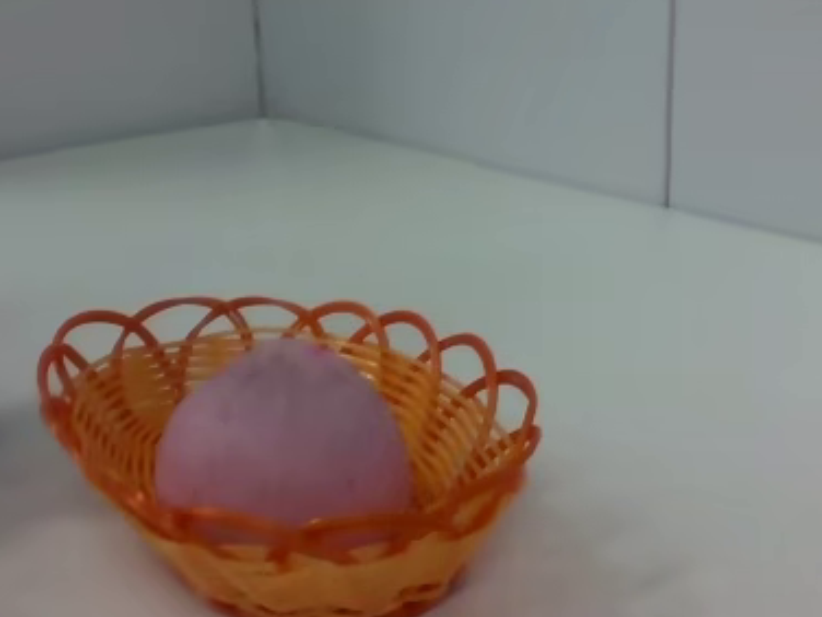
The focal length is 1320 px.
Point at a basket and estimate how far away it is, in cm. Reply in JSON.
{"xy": [294, 580], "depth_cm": 30.4}
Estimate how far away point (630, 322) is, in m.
0.541
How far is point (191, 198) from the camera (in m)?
0.781
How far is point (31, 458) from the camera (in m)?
0.440
